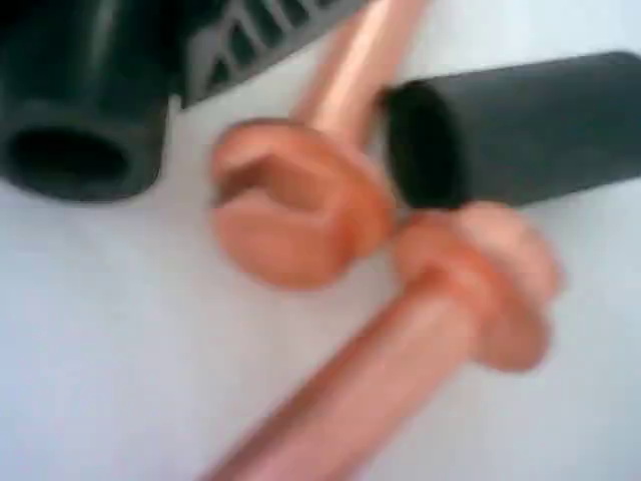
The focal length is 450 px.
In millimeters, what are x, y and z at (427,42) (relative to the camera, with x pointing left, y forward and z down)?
(-27, 110, -46)

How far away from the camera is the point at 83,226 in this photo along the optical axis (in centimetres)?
14.6

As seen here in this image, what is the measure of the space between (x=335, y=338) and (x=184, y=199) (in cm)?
6.6

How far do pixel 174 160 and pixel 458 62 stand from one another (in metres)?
0.080

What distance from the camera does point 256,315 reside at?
15.3cm

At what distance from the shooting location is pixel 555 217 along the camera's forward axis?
0.412 ft

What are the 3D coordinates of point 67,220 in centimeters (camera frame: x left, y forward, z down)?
(7.9, 14.5, -0.4)

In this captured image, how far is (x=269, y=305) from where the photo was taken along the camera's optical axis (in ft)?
0.492

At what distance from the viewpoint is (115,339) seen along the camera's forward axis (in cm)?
16.5

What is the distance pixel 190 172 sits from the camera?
0.432ft

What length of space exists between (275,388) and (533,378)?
8.8cm

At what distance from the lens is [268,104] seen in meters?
0.120

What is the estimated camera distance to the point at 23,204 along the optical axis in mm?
144

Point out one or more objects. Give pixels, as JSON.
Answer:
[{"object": "black sleeve", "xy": [521, 124]}]
